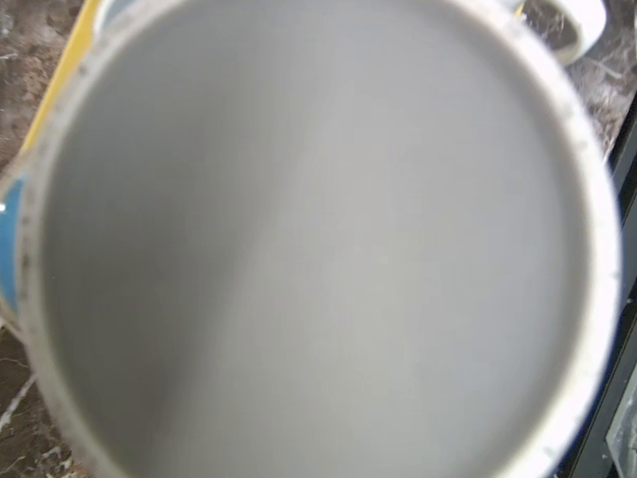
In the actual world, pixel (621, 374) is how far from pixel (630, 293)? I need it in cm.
4.9

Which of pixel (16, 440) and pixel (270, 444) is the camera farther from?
pixel (16, 440)

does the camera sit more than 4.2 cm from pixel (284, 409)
Yes

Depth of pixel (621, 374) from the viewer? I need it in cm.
23.8

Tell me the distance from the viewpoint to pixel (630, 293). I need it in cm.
24.1

